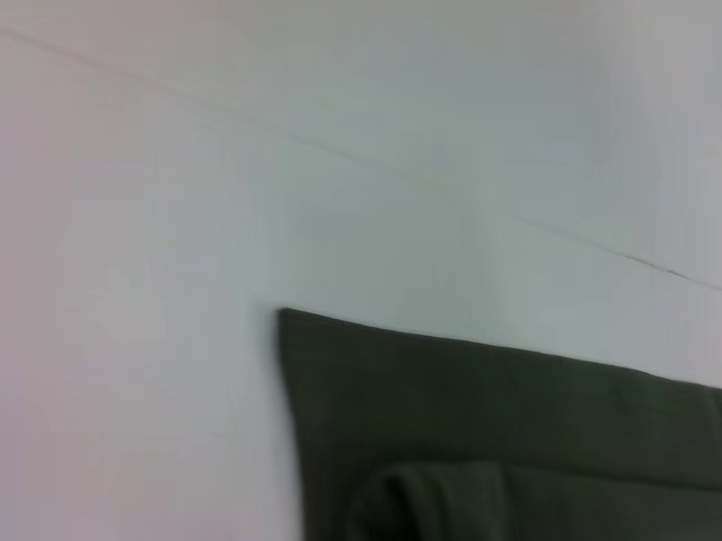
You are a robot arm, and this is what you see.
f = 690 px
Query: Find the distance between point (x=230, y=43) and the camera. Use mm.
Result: 328 mm.
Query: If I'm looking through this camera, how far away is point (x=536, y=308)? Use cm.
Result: Depth: 33.5 cm.
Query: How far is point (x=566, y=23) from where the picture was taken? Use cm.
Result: I'd estimate 53.7 cm.
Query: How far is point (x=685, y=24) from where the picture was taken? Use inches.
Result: Its depth is about 26.7 in.
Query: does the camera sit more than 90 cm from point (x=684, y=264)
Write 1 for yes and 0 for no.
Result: 0
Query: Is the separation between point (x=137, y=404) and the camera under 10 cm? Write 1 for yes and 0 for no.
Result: 0
